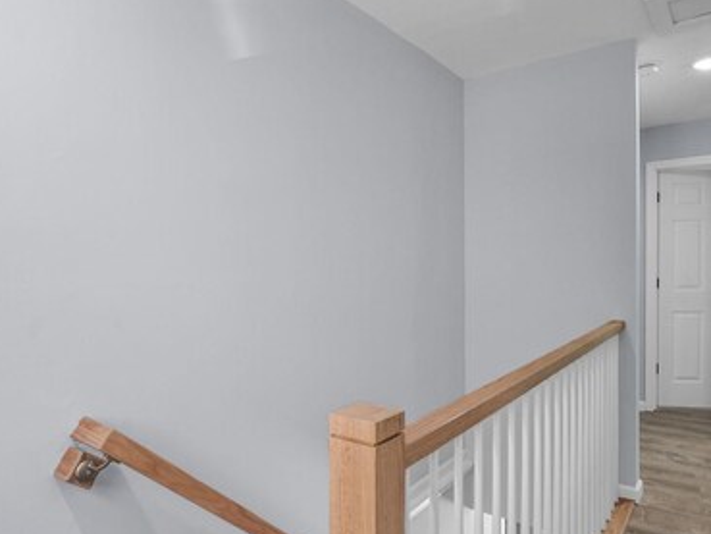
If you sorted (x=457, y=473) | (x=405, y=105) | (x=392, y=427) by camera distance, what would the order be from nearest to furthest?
(x=392, y=427)
(x=457, y=473)
(x=405, y=105)

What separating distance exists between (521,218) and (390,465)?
2573 mm

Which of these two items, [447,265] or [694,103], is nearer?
[447,265]

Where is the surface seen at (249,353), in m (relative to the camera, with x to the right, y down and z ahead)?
(-0.39, 0.31, 1.94)

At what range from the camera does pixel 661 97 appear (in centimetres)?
386

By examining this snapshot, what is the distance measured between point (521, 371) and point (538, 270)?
5.93 ft

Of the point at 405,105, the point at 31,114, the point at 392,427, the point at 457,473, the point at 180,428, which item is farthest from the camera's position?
the point at 405,105

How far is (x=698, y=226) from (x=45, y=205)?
495 cm

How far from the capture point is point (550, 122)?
10.3 feet

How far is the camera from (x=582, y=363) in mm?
2078

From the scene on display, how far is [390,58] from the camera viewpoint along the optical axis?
108 inches

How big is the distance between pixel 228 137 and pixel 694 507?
9.32 ft

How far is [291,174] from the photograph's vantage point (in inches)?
84.3

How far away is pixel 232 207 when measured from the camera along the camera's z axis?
74.0 inches

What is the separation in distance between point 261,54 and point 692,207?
13.8ft

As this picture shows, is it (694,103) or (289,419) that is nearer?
(289,419)

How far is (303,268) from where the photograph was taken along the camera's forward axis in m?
2.19

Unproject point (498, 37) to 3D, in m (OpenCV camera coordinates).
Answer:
(0.72, -1.17, 2.85)

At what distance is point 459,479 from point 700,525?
220 cm

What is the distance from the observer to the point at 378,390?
2.63 metres

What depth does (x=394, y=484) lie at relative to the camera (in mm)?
883

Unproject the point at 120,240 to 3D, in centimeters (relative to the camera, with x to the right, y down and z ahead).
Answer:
(-68, -8, 154)

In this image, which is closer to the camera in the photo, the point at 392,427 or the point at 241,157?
the point at 392,427
